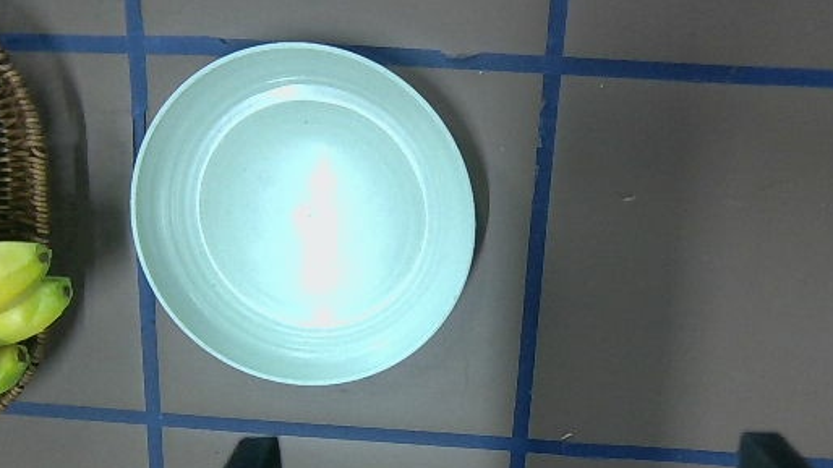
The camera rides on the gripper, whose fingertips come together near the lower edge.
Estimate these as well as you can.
In the camera picture, the vertical way to aim at the plate at pixel (302, 195) is up.
To line the gripper up with the plate at pixel (302, 195), it needs to move 4 in left.
In the pointing direction, the distance still to close between the jaws and the plate at pixel (302, 195) is 12 in.
